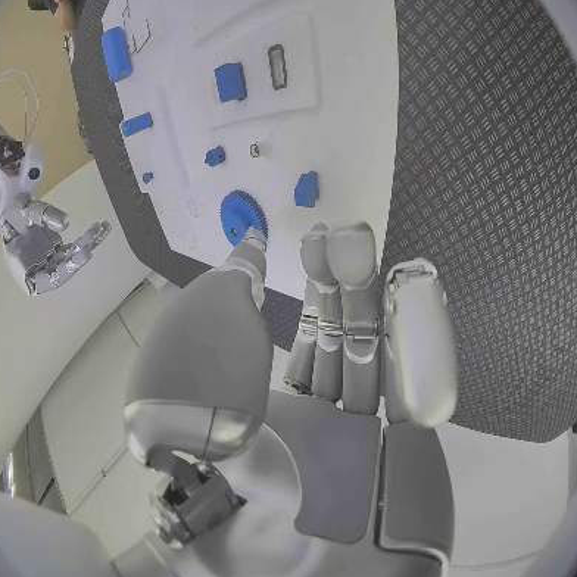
> What's nearer the camera in this picture, the spot at (284, 271) or the spot at (136, 471)?
The spot at (284, 271).
> How much distance separates the camera from the spot at (376, 206) (metres)?
0.132 meters.
> Work out whether the spot at (192, 91) or the spot at (203, 259) is the more distant one.
The spot at (203, 259).
> Which is the more distant of the spot at (345, 196) and the spot at (99, 311)?
The spot at (99, 311).
